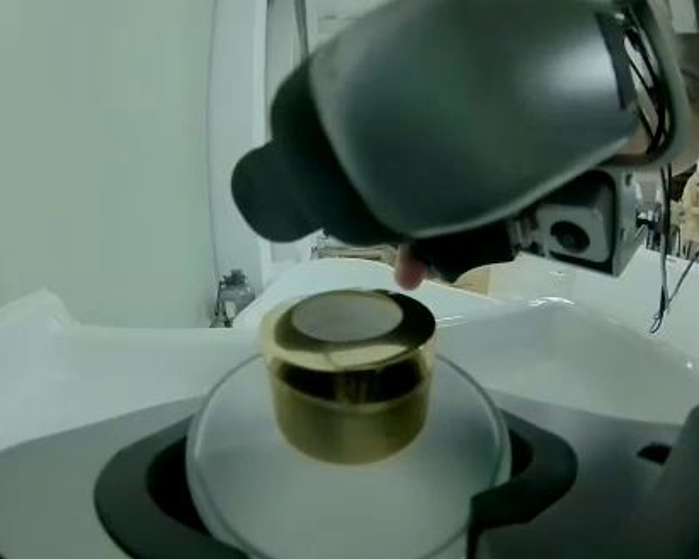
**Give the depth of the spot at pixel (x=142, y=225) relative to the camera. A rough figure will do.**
0.49 m

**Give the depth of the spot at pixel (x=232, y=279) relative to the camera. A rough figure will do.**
0.86 m

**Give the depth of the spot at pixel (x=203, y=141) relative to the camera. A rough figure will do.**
0.78 m

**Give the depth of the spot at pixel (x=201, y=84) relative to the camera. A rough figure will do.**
0.69 m

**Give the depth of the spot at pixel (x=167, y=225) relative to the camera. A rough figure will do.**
0.61 m

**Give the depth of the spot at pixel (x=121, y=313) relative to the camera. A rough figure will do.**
0.43 m

